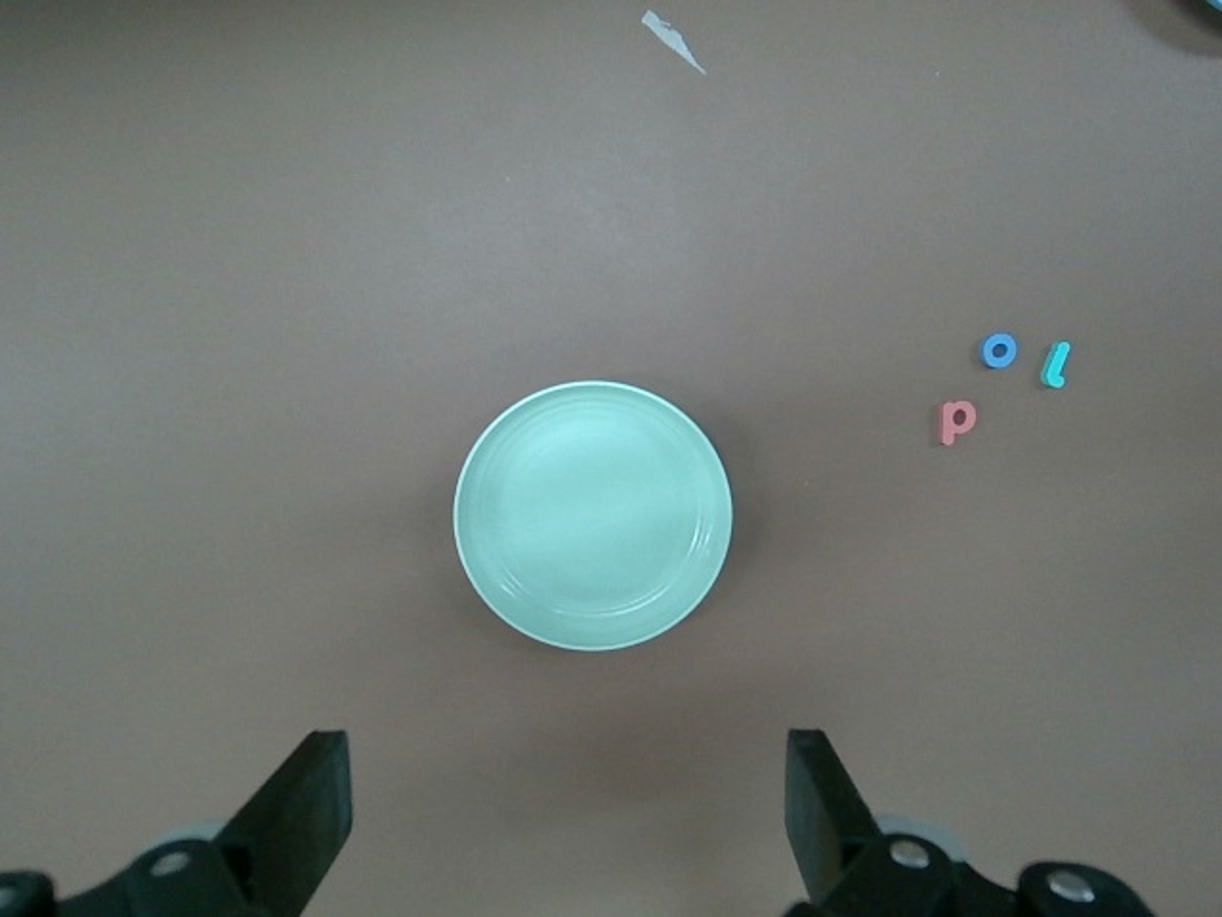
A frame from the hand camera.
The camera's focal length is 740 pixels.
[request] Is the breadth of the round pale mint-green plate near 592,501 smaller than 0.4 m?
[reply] yes
